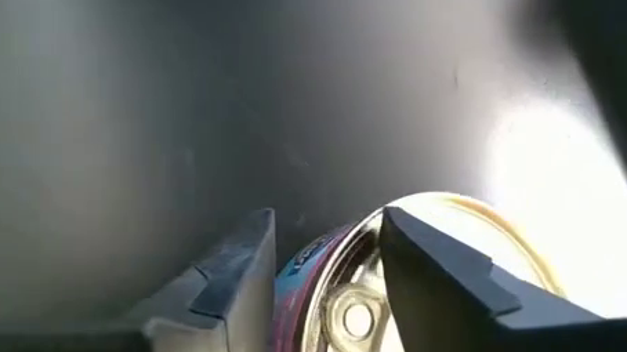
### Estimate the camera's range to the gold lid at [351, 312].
10.4 centimetres.

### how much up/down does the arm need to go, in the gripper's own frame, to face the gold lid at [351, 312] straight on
Down by 1.6 centimetres.

